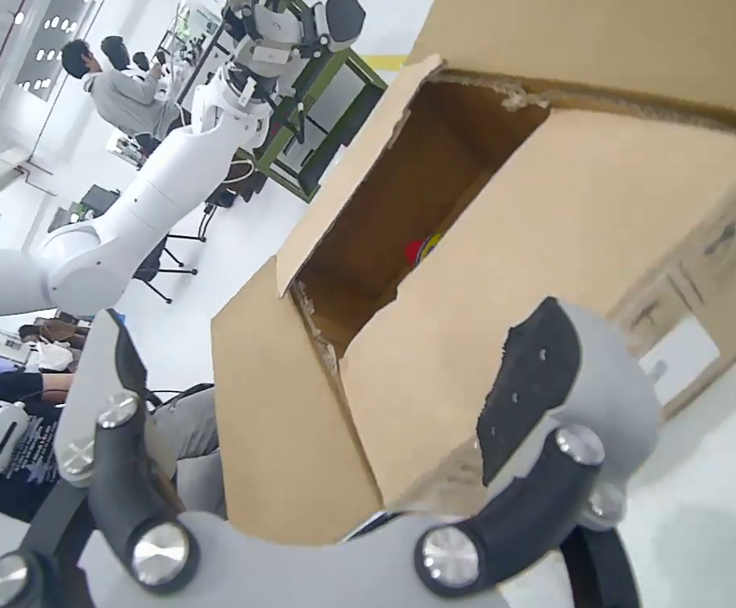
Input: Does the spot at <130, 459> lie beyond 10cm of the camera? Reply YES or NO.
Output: NO
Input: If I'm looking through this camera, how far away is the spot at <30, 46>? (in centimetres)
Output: 457
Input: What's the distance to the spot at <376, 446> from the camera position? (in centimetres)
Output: 22
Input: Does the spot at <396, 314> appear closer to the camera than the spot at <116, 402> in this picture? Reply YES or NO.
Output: NO
